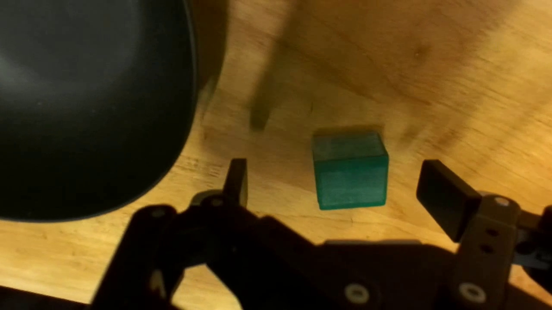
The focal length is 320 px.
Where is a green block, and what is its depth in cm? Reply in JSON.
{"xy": [349, 154], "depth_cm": 16.5}
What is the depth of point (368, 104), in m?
0.18
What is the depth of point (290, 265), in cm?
7.7
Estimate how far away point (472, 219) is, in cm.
9.8
